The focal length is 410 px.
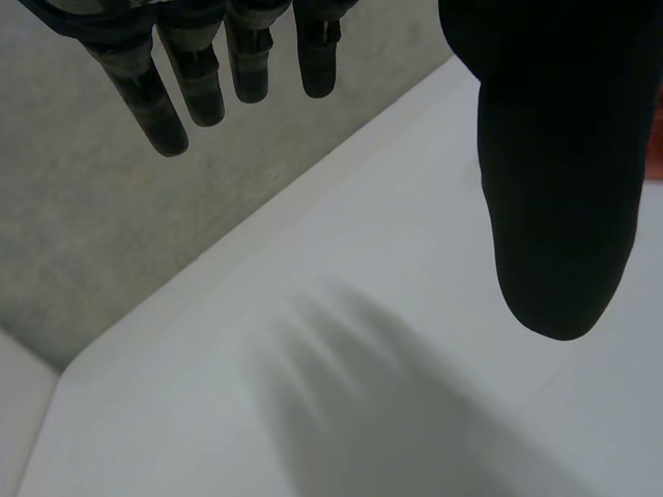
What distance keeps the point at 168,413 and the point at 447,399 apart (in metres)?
0.233

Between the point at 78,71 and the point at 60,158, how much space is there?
11.5 centimetres

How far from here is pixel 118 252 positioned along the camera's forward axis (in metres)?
0.589

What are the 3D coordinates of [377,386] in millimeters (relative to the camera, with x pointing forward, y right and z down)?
(221, 24, 73)

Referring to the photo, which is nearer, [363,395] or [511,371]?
[511,371]

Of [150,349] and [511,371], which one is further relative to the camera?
[150,349]

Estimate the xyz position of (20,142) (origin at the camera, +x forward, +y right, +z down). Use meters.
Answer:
(0.512, -0.397, -0.139)

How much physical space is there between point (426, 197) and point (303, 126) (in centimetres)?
35.8

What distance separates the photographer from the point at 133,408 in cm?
36.0

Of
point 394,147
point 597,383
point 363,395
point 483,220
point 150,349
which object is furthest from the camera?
point 394,147

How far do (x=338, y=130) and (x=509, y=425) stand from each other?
594mm

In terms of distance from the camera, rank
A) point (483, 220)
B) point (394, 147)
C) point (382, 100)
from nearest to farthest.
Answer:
point (483, 220) < point (394, 147) < point (382, 100)

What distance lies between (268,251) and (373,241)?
0.549ft

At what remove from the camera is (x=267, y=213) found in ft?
1.982

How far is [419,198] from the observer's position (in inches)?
14.65

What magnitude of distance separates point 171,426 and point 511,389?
9.74 inches

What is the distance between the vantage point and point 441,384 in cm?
19.8

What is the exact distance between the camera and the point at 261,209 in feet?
2.125

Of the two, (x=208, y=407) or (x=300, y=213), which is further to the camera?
(x=300, y=213)

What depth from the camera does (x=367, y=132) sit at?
0.659m

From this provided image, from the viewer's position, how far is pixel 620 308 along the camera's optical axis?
0.578ft

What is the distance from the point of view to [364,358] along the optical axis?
24.4cm

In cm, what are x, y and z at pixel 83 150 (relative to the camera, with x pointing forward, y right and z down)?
(54.2, -33.5, -13.6)
